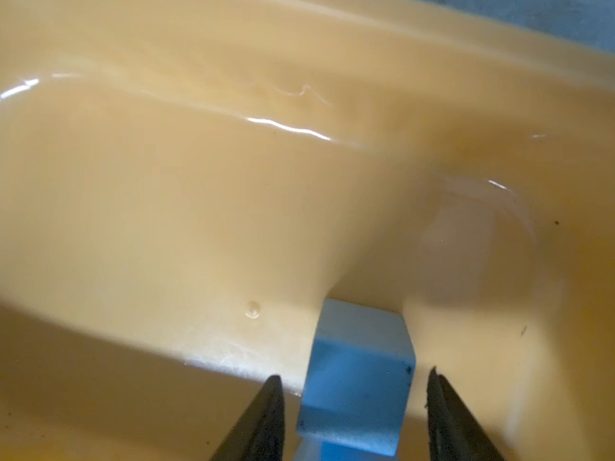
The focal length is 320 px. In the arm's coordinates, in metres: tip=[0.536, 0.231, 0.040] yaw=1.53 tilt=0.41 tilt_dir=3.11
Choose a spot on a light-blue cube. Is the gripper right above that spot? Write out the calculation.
Light-blue cube: pixel (363, 358)
Going straight down, the gripper lands at: (350, 393)
Error right in the picture ≈ 0.004 m
Error up in the picture ≈ 0.014 m
Picture right, in the arm's axes = (cos(yaw), sin(yaw)) = (cos(1.53), sin(1.53)) = (0.041, 0.999)
Picture up, in the arm's axes = (-sin(yaw), cos(yaw)) = (-0.999, 0.041)
Move = error right * picture right + error up * picture up = 0.004 * (0.041, 0.999) + 0.014 * (-0.999, 0.041) = (-0.014, 0.005) m
New position = tip + move = (0.536, 0.231) + (-0.014, 0.005) = (0.522, 0.236) m
Length of the move = sqrt((-0.014)^2 + 0.005^2) = 0.015 m
Lined up (within 0.02 m)? 0.015 < 0.02, so yes
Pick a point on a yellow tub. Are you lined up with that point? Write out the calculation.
Yellow tub: pixel (194, 137)
Going straight down, the gripper lands at: (350, 393)
Error right in the picture ≈ -0.058 m
Error up in the picture ≈ 0.075 m
Picture right, in the arm's axes = (cos(yaw), sin(yaw)) = (cos(1.53), sin(1.53)) = (0.041, 0.999)
Picture up, in the arm's axes = (-sin(yaw), cos(yaw)) = (-0.999, 0.041)
Move = error right * picture right + error up * picture up = -0.058 * (0.041, 0.999) + 0.075 * (-0.999, 0.041) = (-0.077, -0.055) m
New position = tip + move = (0.536, 0.231) + (-0.077, -0.055) = (0.459, 0.176) m
Length of the move = sqrt((-0.077)^2 + (-0.055)^2) = 0.095 m
Lined up (within 0.02 m)? 0.095 >= 0.02, so no
